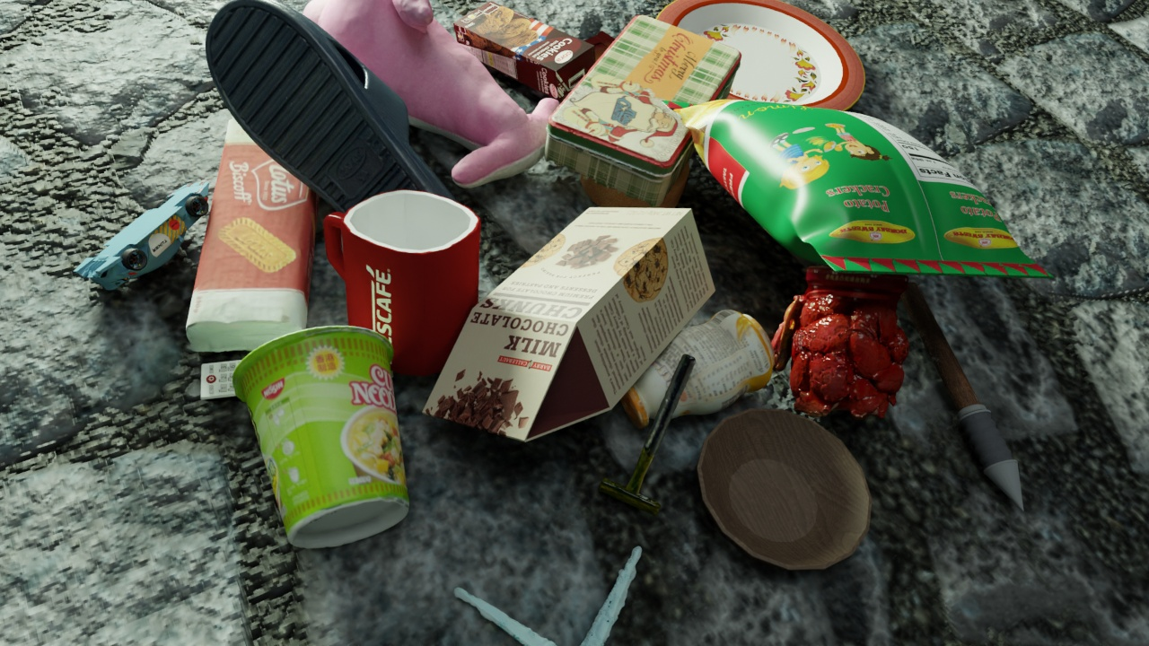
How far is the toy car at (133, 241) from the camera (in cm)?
60.1
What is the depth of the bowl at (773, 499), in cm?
55.0
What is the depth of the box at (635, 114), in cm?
73.1
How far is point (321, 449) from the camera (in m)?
0.448
